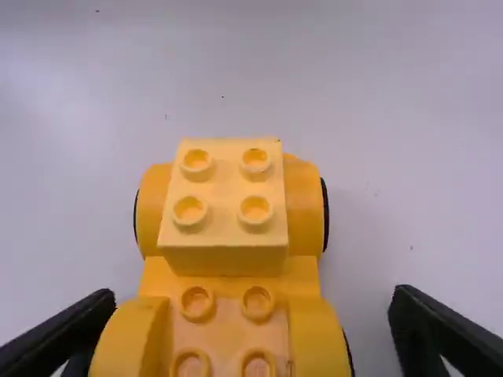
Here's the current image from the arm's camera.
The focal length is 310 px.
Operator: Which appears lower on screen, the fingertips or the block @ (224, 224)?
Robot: the fingertips
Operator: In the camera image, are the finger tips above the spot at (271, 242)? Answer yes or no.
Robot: no
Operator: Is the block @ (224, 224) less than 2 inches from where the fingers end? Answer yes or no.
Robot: yes
